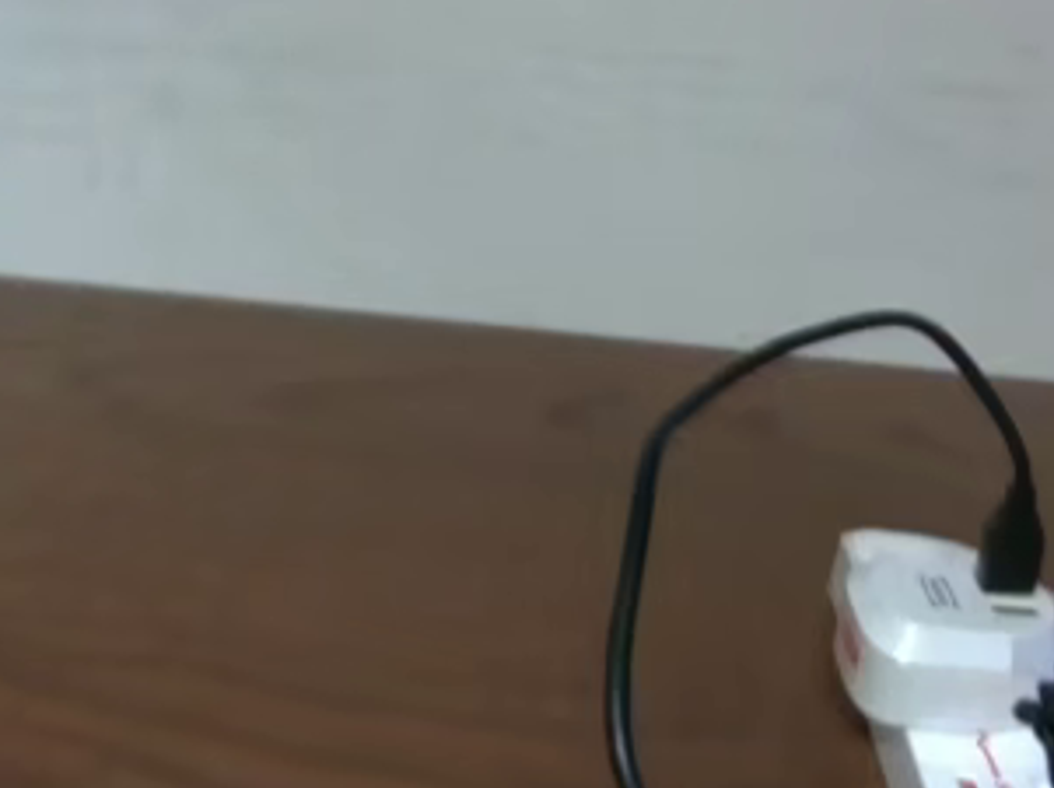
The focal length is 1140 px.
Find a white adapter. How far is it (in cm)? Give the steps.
Pixel: (950, 653)
Endpoints: (945, 725), (965, 547)
Size in pixels = √((965 - 945)² + (725 - 547)²) = 179 px
Real size ≈ 5.7 cm
Depth = focal length · real size / size in pixels = 1140 · 5.7 / 179 = 36.3 cm
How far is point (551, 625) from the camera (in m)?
0.416
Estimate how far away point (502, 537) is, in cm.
46.5
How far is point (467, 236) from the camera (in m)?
0.632
